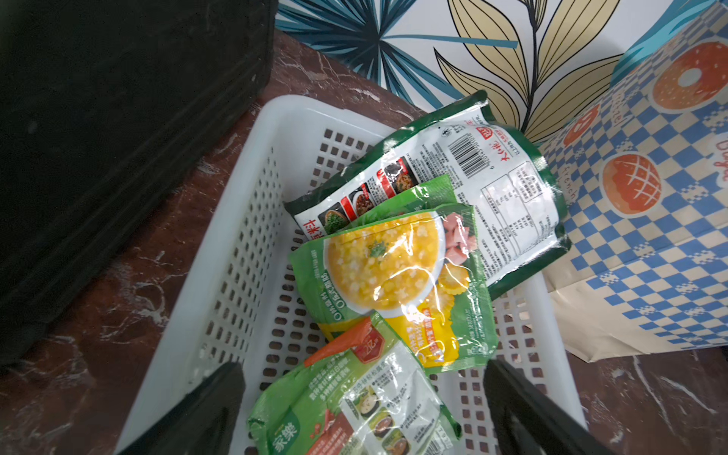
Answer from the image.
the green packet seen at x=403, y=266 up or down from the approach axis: down
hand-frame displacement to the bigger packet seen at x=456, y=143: 8 centimetres to the right / 5 centimetres up / 16 centimetres forward
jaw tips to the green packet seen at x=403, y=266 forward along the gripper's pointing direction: 11 centimetres
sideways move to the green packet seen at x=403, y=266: 3 centimetres to the right
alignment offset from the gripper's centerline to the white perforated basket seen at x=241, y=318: 8 centimetres to the left / 5 centimetres down
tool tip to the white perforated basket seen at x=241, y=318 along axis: 7 centimetres
